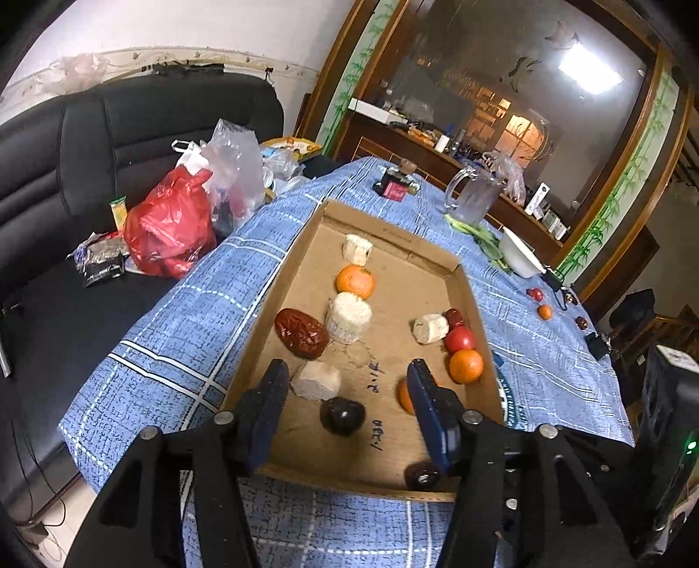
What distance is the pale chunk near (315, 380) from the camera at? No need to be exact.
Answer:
16 cm.
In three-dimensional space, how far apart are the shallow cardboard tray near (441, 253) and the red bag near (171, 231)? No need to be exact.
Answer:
55 cm.
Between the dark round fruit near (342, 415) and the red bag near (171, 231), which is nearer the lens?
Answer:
The dark round fruit.
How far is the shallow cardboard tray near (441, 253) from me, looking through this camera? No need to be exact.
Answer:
35 cm.
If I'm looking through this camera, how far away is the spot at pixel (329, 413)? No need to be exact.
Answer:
16 cm.
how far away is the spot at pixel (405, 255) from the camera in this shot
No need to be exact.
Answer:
36 cm.
